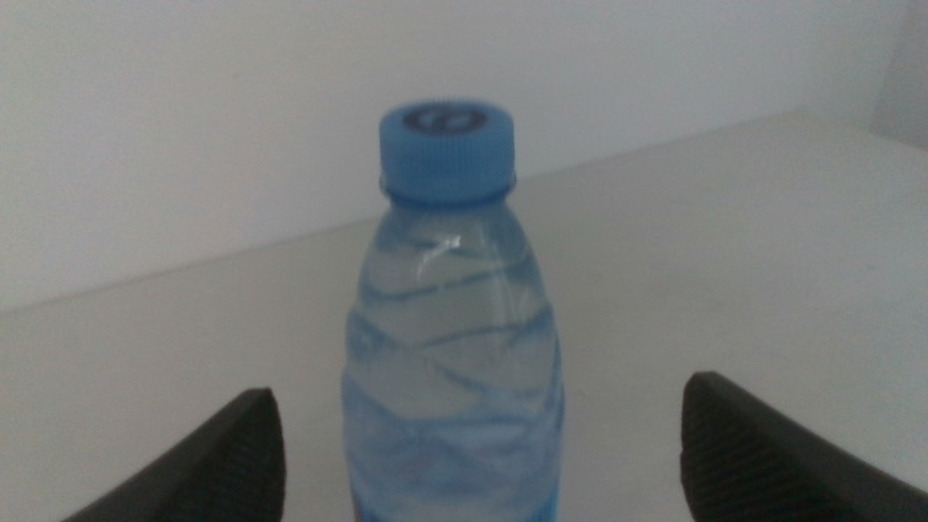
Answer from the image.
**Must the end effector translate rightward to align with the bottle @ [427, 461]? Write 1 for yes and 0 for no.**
0

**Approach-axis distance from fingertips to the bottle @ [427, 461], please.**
The forward distance from the fingertips along the gripper's axis to the bottle @ [427, 461] is 12.6 cm.

